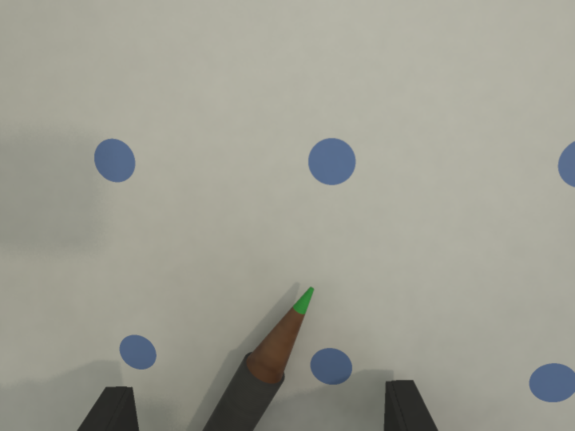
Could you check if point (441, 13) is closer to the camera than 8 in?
yes

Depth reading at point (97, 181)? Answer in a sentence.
It's about 5.1 in away.

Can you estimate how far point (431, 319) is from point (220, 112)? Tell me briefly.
Around 3.0 in.

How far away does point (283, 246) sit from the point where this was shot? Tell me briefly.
Somewhere near 5.0 in.

